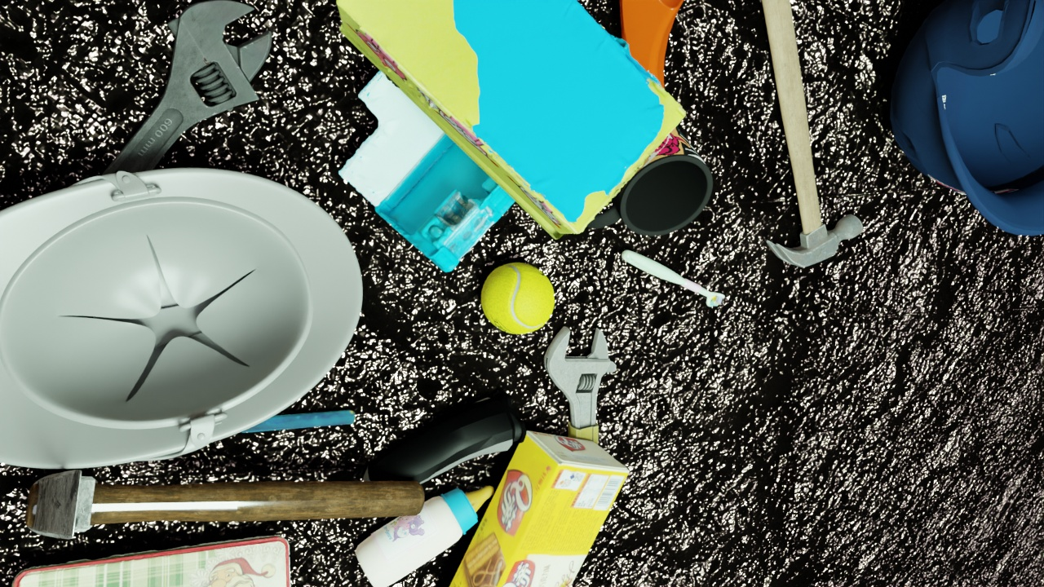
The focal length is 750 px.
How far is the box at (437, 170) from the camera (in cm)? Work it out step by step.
Edge pixels: (360, 91), (496, 222)
True span ≈ 14.4 cm
Span in the image = √((496 - 360)² + (222 - 91)²) = 189 px
Depth = focal length · true span / span in the image = 750 · 14.4 / 189 = 57.1 cm
